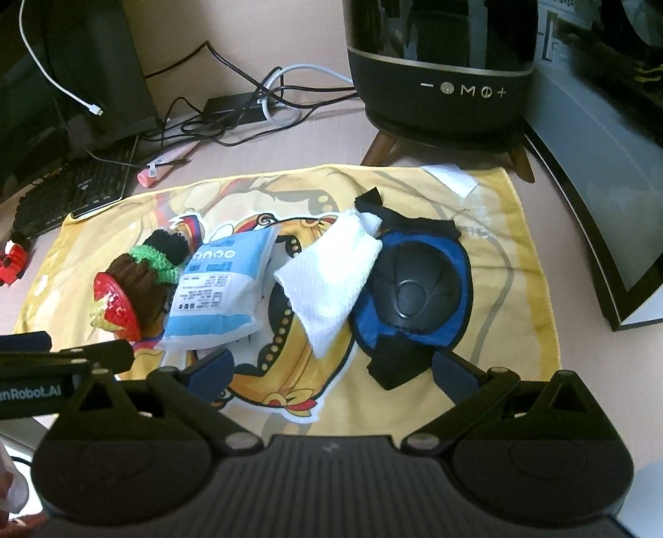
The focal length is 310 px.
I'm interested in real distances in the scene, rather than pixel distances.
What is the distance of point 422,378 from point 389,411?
33 mm

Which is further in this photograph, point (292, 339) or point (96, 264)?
point (96, 264)

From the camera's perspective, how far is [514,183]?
0.304 meters

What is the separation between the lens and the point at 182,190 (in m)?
0.374

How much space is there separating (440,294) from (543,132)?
278 mm

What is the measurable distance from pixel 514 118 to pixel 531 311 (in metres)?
0.187

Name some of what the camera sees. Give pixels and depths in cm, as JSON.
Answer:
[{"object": "towel", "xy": [332, 282], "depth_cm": 22.9}, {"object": "toy", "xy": [137, 282], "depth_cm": 23.5}, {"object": "pack", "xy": [220, 286], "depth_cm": 22.1}, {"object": "appliance", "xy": [439, 70], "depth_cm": 19.6}]

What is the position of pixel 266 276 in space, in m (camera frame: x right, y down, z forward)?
(-0.057, -0.003, 0.274)

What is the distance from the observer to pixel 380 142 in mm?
314

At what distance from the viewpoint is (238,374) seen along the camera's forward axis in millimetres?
226

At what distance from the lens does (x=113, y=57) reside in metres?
0.252

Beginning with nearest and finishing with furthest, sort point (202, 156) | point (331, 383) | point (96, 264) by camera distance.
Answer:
point (331, 383), point (96, 264), point (202, 156)

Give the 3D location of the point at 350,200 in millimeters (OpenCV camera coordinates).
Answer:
(21, -81, 310)

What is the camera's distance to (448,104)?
0.221 metres

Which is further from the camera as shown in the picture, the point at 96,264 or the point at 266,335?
the point at 96,264

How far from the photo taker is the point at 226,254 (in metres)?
0.238

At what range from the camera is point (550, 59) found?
272 mm

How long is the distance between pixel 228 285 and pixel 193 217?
0.528ft
